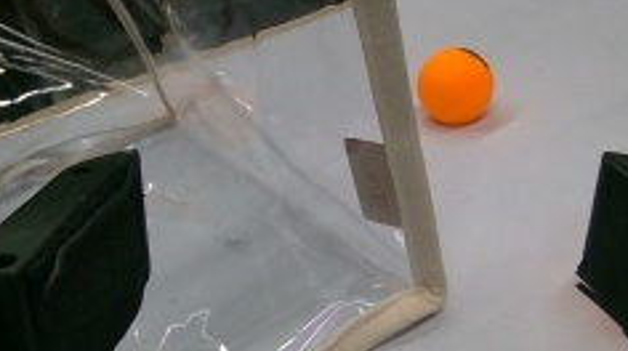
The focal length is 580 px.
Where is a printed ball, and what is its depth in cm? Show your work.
Position in the image: (456, 86)
Edges: (455, 46), (455, 126)
Span in pixels = 126 - 46 = 80 px
True span: about 4.1 cm
Depth = focal length * true span / span in pixels = 580 * 4.1 / 80 = 29.7 cm
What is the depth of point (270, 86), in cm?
23.9
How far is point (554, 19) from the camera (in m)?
0.437
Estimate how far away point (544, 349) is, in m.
0.175
